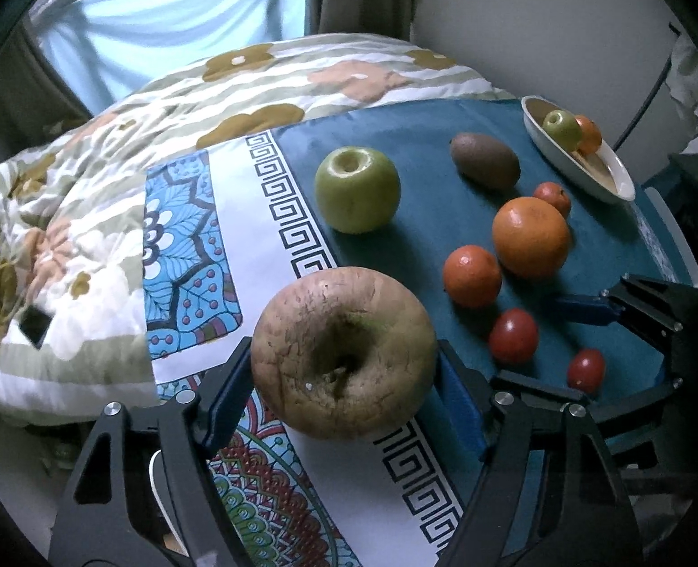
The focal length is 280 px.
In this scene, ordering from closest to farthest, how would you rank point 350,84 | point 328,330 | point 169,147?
point 328,330 → point 169,147 → point 350,84

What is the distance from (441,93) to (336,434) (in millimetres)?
840

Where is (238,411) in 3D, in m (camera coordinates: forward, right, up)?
(0.085, -0.039, -0.046)

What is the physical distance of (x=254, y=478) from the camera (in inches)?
4.32

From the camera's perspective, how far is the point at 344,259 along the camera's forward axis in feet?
0.55

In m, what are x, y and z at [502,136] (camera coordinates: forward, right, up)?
(0.248, 0.176, 0.165)

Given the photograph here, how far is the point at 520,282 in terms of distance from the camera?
0.547 feet

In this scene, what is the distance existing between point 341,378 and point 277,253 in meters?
0.10

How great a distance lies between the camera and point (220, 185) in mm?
190

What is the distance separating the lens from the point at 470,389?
3.12 inches

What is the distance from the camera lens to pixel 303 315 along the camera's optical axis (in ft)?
0.28

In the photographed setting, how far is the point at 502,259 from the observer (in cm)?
15.8

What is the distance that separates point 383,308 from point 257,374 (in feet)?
0.16

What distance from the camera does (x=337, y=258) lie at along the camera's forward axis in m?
0.17

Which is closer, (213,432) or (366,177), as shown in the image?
(213,432)

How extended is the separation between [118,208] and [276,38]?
1.40 metres

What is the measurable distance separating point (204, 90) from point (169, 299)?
2.706 ft

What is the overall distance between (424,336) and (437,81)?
0.89 metres

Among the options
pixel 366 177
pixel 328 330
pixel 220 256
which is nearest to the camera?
pixel 328 330

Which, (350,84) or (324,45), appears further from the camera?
(324,45)

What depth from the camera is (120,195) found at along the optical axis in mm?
185

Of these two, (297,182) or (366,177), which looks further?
(297,182)

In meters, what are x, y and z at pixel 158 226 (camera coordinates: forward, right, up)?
(0.170, -0.145, 0.041)
